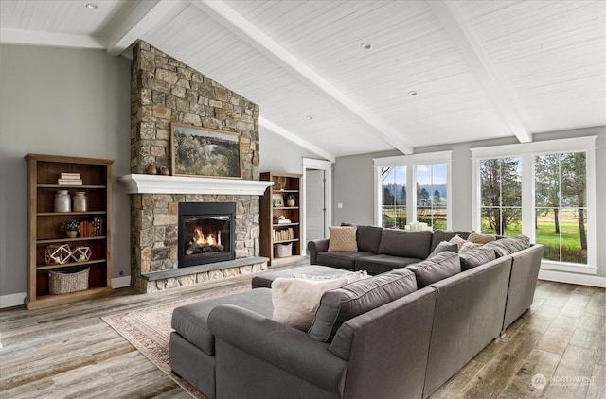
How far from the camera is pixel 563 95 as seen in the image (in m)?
4.48

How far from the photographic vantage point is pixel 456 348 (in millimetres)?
2465

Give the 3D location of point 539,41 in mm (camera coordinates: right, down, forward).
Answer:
(2395, -1608, 3588)

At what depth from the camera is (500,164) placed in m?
6.08

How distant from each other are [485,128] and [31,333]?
21.2 feet

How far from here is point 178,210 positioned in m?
5.29

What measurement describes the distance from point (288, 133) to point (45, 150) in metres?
4.19

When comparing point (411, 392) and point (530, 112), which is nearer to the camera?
point (411, 392)

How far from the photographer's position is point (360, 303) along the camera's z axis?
172cm

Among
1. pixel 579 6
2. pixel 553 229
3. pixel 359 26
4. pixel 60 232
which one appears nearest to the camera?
pixel 579 6

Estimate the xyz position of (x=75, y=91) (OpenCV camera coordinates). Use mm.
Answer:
(-3026, -1441, 4703)

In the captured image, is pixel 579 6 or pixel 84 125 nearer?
pixel 579 6

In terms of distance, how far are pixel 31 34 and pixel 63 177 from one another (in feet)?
5.78

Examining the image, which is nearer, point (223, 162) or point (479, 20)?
point (479, 20)

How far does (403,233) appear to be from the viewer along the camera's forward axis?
5.40m

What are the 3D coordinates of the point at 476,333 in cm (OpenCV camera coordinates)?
(134, 103, 273)

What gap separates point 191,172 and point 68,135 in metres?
1.63

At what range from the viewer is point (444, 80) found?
15.0 feet

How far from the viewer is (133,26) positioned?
431 cm

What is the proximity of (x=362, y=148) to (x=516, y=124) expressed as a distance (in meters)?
3.09

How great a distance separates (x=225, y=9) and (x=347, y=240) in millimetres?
3652

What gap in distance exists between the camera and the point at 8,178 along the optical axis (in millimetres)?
4188

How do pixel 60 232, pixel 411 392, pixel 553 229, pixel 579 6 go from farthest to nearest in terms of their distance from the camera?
1. pixel 553 229
2. pixel 60 232
3. pixel 579 6
4. pixel 411 392
